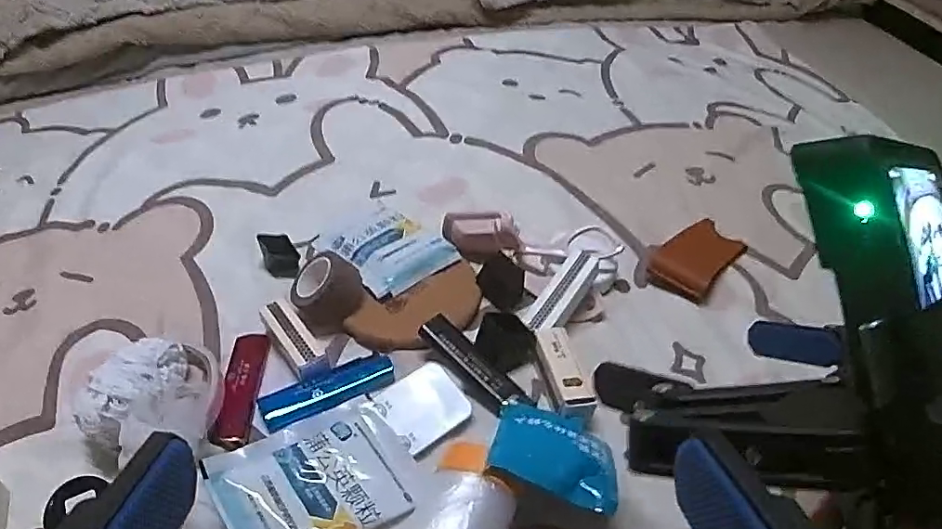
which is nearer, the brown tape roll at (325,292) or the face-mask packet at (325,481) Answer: the face-mask packet
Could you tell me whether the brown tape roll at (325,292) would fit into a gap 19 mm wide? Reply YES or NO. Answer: NO
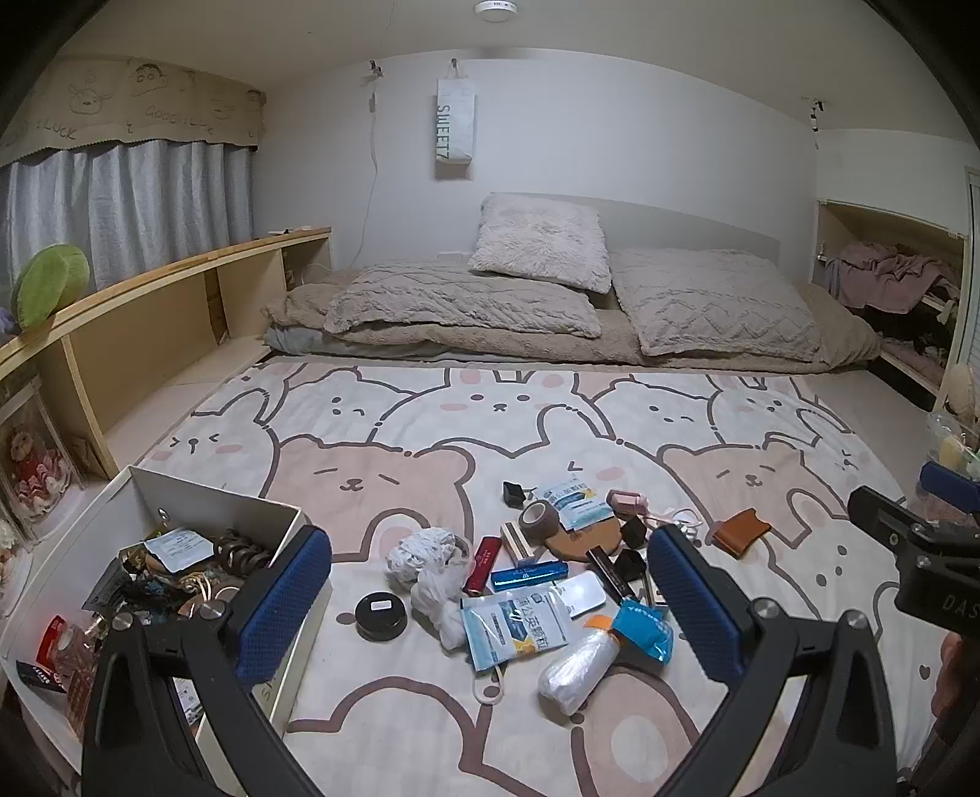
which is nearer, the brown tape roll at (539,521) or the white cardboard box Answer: the white cardboard box
